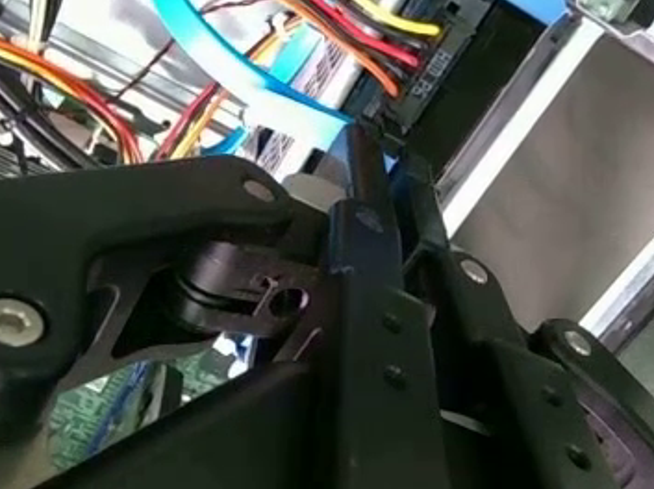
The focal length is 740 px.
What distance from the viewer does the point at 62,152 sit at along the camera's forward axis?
24.6 cm

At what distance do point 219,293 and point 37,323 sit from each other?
0.134 ft

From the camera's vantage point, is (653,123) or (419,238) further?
(653,123)

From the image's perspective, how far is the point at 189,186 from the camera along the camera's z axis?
105 millimetres

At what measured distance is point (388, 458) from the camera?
2.83 inches

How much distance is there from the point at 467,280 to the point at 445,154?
57mm

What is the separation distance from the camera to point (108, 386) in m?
0.37

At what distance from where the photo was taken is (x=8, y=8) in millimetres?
294

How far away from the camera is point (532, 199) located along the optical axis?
0.28 meters

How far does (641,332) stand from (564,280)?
0.200ft

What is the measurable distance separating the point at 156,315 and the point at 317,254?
2.7 centimetres

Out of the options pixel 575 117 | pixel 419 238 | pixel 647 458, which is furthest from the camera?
pixel 575 117

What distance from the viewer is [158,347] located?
113 millimetres

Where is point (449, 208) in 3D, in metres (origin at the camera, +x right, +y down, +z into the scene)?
(0.029, -0.009, 0.175)

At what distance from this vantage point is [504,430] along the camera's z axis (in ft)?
0.29

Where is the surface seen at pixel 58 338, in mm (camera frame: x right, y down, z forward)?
(-26, 9, 72)

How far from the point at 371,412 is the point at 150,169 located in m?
0.05

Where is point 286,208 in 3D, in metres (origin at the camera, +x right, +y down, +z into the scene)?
(-0.006, -0.006, 0.114)

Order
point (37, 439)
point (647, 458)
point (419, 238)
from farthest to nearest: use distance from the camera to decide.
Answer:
point (419, 238) → point (647, 458) → point (37, 439)

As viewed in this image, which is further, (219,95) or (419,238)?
(219,95)

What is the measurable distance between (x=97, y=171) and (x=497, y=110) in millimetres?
99

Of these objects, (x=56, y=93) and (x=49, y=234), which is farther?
(x=56, y=93)

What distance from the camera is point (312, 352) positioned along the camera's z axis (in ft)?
0.30
